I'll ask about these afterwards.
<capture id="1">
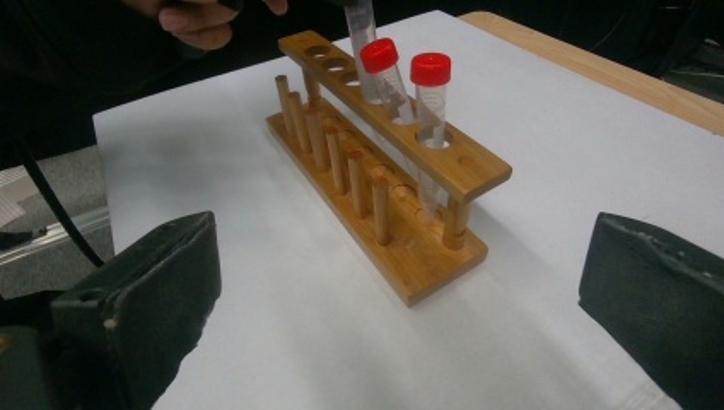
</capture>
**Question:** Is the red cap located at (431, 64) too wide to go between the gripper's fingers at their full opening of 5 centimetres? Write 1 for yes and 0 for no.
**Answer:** 0

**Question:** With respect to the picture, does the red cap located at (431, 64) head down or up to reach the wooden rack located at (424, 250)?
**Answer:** Down.

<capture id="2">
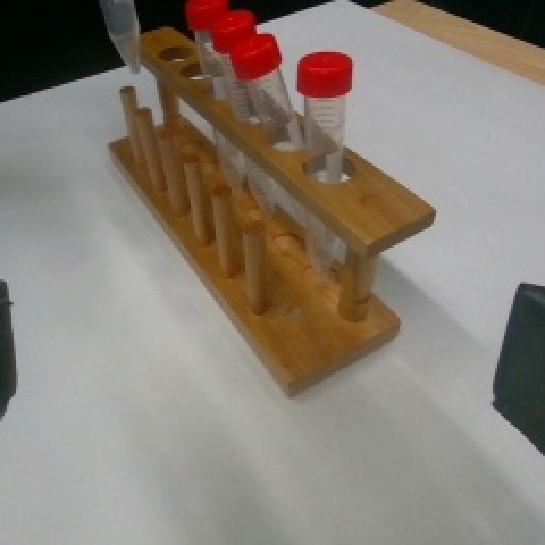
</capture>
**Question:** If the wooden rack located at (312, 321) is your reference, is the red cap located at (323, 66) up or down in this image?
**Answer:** Up.

